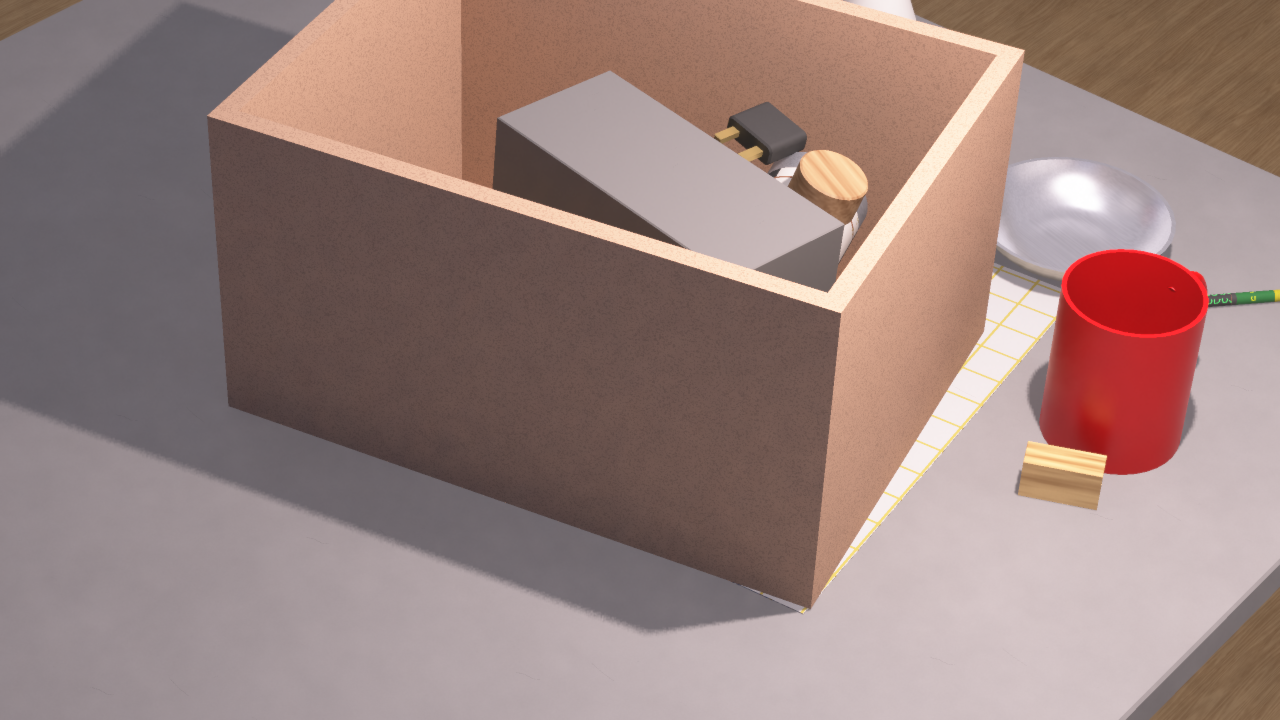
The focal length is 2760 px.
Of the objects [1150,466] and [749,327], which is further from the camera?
[1150,466]

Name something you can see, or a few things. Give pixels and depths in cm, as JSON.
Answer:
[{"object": "cylinder", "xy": [830, 183], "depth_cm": 167.6}, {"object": "mug", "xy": [1120, 371], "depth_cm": 168.0}]

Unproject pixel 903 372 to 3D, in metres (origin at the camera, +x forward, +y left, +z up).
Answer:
(1.661, -0.158, -0.008)

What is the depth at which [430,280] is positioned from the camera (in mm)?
1608

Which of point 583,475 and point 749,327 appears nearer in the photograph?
point 749,327

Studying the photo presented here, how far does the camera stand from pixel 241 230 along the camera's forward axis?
5.428ft

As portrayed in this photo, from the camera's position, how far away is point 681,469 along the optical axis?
1.61 meters

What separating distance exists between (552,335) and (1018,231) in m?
0.46

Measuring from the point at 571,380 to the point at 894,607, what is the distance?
0.767 ft

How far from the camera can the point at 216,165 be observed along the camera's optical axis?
1.63m

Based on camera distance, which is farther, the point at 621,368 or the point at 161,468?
the point at 161,468

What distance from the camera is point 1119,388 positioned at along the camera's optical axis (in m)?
1.69

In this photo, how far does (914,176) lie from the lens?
1.59 m

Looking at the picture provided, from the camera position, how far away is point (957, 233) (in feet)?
5.52

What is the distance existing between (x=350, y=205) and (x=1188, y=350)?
0.52 metres

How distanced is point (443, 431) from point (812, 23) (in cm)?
34.9

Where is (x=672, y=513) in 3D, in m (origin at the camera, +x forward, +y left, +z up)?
(1.629, -0.019, -0.091)

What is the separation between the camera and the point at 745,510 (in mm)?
1602
